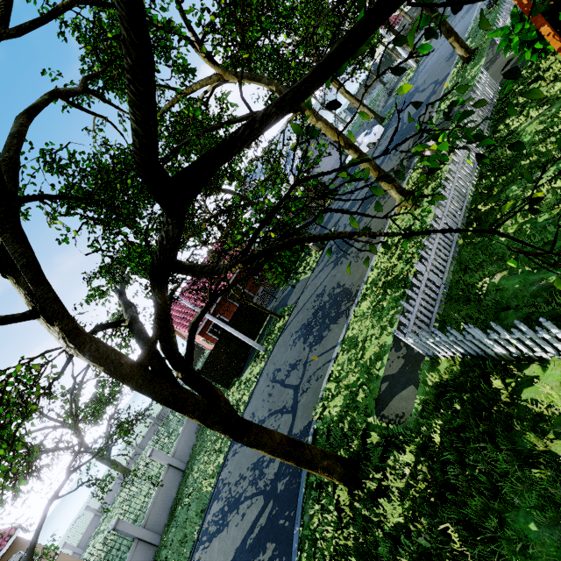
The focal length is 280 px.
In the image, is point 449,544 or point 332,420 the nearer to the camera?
point 449,544

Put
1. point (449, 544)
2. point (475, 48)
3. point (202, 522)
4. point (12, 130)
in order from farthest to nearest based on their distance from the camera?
point (475, 48), point (202, 522), point (12, 130), point (449, 544)

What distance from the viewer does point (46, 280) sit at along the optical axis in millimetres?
4273

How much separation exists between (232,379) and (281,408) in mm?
8852

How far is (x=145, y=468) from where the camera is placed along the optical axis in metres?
27.4

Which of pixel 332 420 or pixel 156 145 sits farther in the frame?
pixel 332 420

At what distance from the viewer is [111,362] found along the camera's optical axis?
4445 mm

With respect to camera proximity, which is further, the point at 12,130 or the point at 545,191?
the point at 545,191

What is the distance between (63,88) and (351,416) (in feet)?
36.8

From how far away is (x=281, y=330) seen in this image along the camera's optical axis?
57.6 feet

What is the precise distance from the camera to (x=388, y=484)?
562 cm

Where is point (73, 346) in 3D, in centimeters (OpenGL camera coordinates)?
(-321, -103, -435)

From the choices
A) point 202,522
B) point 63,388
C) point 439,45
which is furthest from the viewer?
point 439,45

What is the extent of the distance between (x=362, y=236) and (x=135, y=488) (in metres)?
34.0

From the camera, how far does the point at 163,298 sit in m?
2.94

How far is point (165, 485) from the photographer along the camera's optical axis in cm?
1641

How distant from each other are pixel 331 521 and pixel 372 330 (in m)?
5.08

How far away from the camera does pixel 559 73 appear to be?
838 centimetres

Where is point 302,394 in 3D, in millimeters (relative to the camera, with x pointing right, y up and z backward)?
(867, -4401, -10875)

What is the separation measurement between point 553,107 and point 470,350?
25.5 feet

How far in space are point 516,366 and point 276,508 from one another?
7589mm

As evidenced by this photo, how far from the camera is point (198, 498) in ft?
43.9

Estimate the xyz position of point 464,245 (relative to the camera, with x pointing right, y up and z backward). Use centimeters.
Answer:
(511, 96, -780)
